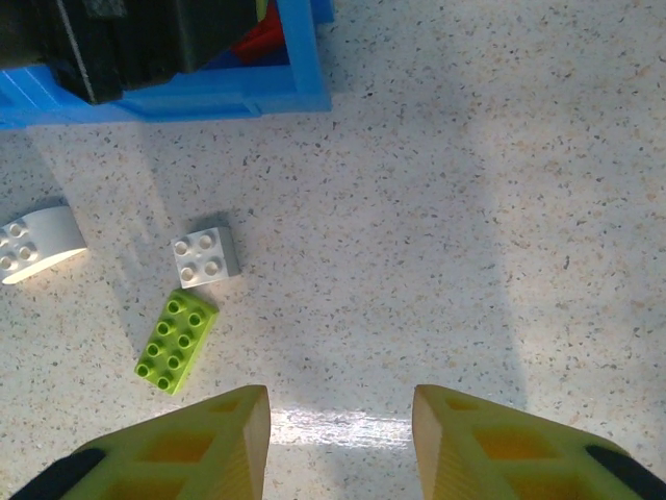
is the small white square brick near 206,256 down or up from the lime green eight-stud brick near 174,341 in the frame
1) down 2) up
2
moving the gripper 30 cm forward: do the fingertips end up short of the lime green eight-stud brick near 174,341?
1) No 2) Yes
1
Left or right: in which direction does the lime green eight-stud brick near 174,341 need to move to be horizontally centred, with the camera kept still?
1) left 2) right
2
